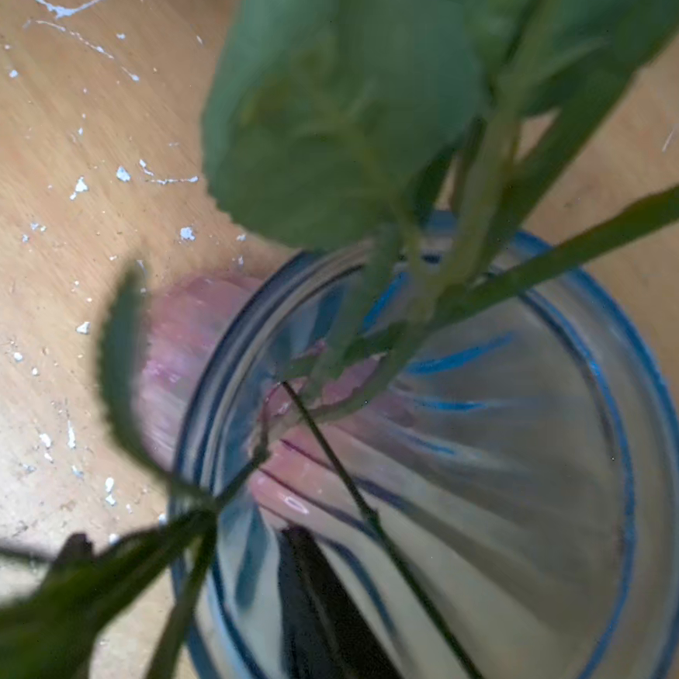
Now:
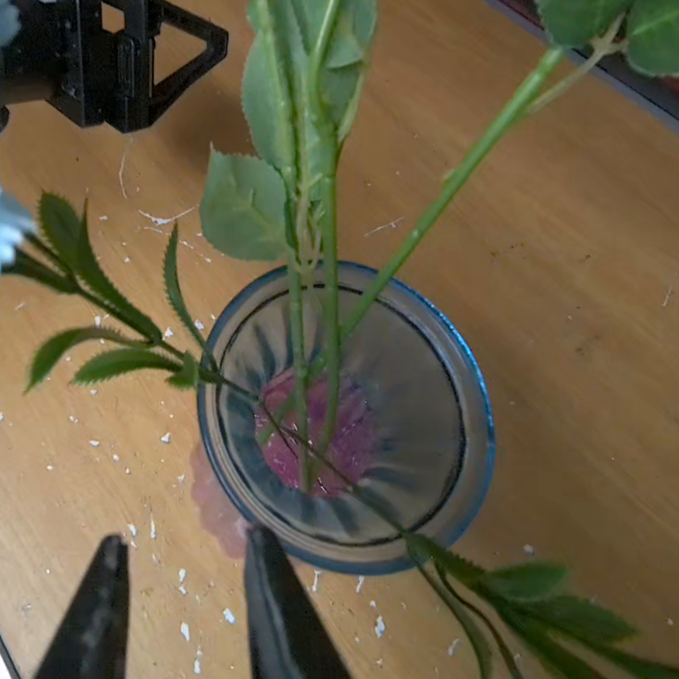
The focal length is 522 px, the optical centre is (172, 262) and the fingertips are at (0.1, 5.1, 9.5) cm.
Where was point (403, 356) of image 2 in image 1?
[516, 362]
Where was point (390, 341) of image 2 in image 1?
[502, 335]
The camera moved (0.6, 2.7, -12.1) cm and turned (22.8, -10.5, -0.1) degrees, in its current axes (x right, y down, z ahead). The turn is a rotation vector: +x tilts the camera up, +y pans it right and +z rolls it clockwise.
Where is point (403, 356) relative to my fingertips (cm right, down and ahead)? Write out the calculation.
Match in image 1: (516, 362)
Lens distortion: small
With the camera's turn undone = (516, 362) rotated by (-22.8, 10.5, 0.1) degrees = (770, 656)
Parallax in x = 770 - 403 = 367 px
Pixels from centre = 770 - 172 = 598 px
Depth = (focal length * move right - pixels from centre * move ahead) / parallax = (522 * 0.6 - 598 * (-12.1)) / 367 = (313.2 - (-7235.8)) / 367 = 7549 / 367 = 20.6 cm
Right of the camera ≈ 9.1 cm
Down from the camera ≈ 3.5 cm
Offset = (right, down, depth) - fingertips = (9.1, 3.5, 20.6) - (0.1, 5.1, 9.5) = (9.0, -1.6, 11.1) cm
Would closing now pinch that exact spot? no
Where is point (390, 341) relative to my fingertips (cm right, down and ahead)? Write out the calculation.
Match in image 1: (502, 335)
Lens distortion: small
With the camera's turn undone = (502, 335) rotated by (-22.8, 10.5, 0.1) degrees = (732, 610)
Parallax in x = 732 - 390 = 342 px
Pixels from centre = 732 - 172 = 560 px
Depth = (focal length * move right - pixels from centre * move ahead) / parallax = (522 * 0.6 - 560 * (-12.1)) / 342 = (313.2 - (-6776)) / 342 = 7089.2 / 342 = 20.7 cm
Right of the camera ≈ 8.7 cm
Down from the camera ≈ 2.9 cm
Offset = (right, down, depth) - fingertips = (8.7, 2.9, 20.7) - (0.1, 5.1, 9.5) = (8.6, -2.2, 11.2) cm
Would closing now pinch that exact spot? no
